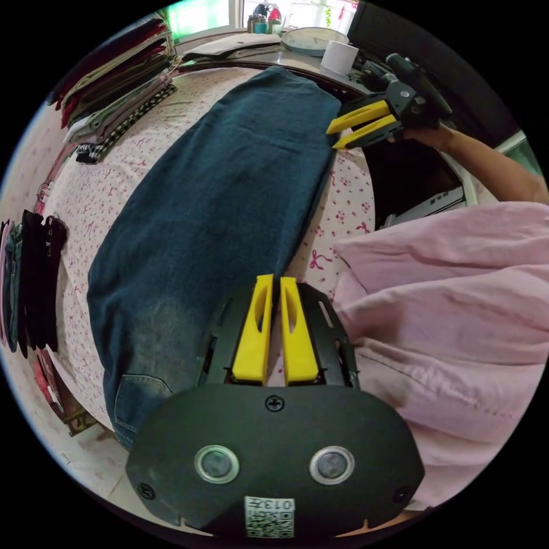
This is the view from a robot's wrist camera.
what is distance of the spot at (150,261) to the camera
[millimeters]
~186 millimeters.
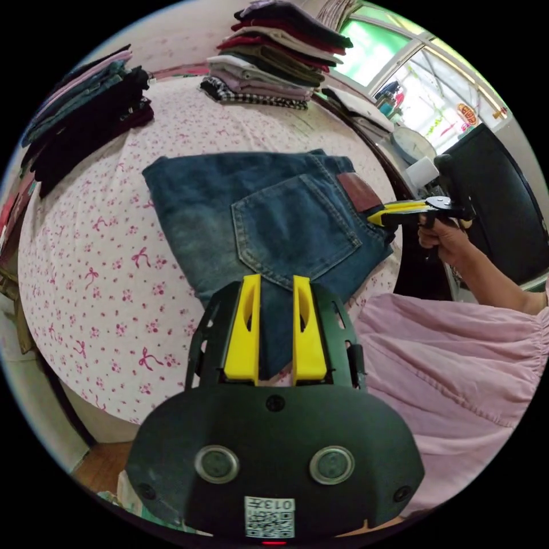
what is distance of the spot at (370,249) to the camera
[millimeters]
~262 millimeters.
